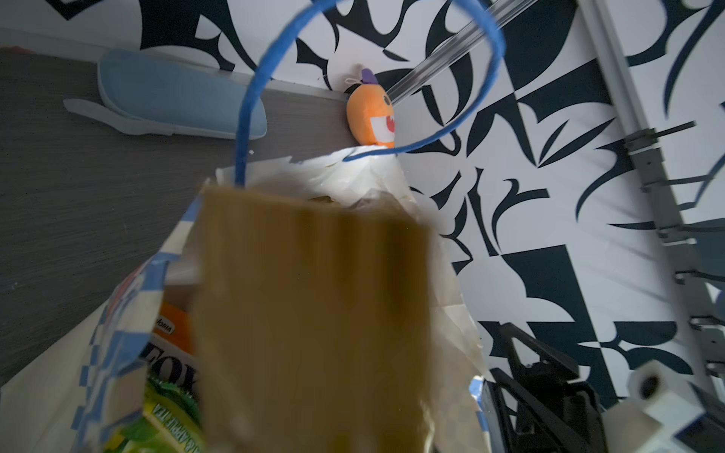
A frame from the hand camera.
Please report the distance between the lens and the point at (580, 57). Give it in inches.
~19.2 in
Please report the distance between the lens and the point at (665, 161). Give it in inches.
~17.1 in
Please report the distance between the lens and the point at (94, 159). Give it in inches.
~10.6 in
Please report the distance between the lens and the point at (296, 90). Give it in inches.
~20.2 in
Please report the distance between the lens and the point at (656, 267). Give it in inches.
~18.7 in
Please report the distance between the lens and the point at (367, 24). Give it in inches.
~18.2 in
